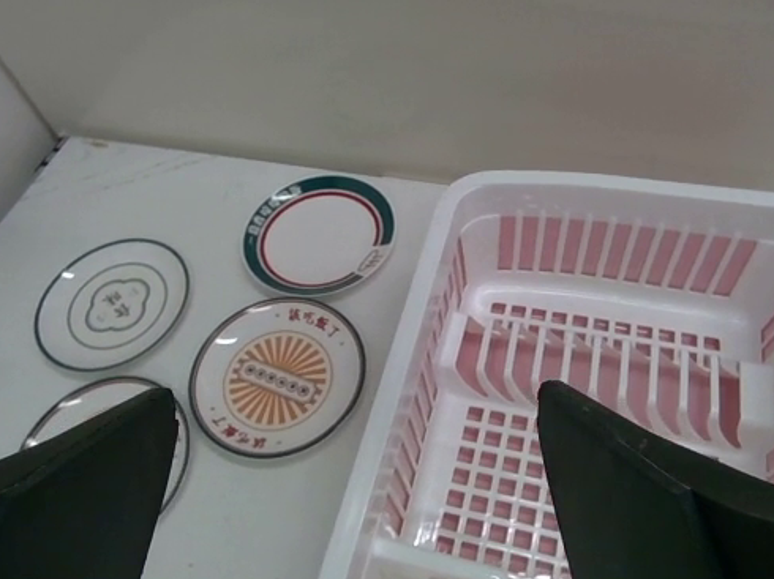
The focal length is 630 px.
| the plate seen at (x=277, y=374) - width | 176 mm |
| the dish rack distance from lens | 590 mm |
